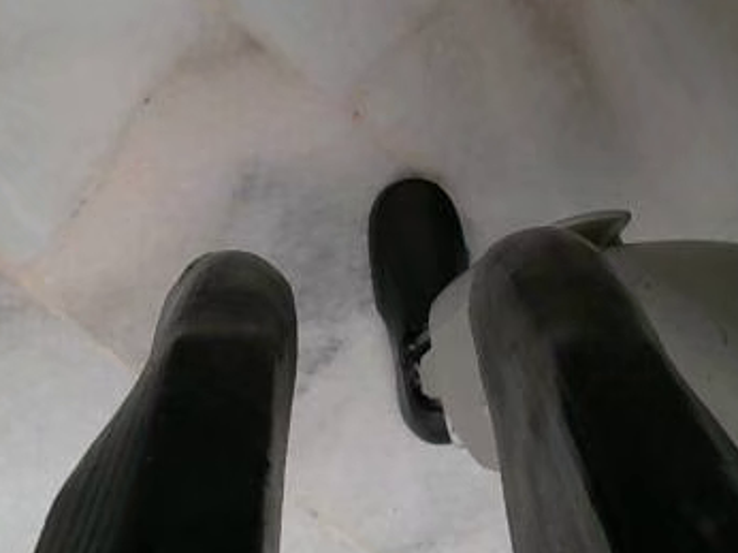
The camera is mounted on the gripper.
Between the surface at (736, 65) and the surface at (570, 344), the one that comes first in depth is the surface at (570, 344).
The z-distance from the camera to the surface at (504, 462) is 9.2 cm.
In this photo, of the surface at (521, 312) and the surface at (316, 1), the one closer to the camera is the surface at (521, 312).
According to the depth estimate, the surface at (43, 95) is 63.2 cm from the camera.
